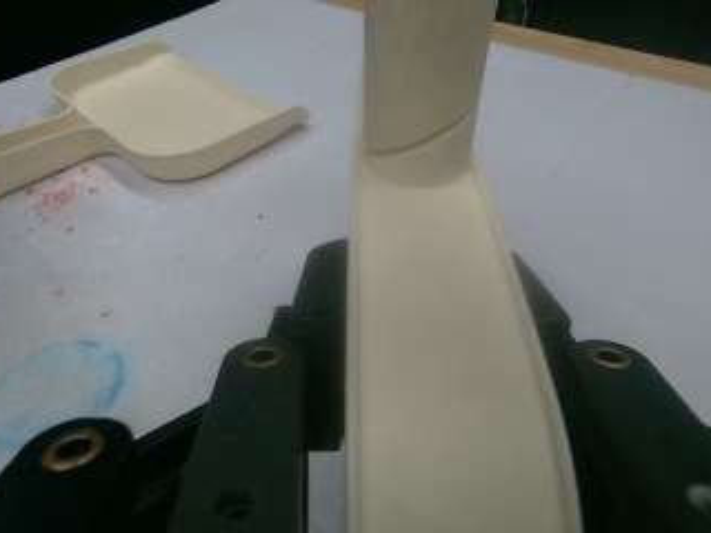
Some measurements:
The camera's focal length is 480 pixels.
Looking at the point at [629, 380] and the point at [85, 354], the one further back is the point at [85, 354].
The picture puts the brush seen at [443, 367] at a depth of 0.074 metres.
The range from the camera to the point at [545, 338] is 0.080 metres.
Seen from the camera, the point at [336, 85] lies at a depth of 0.349 metres.
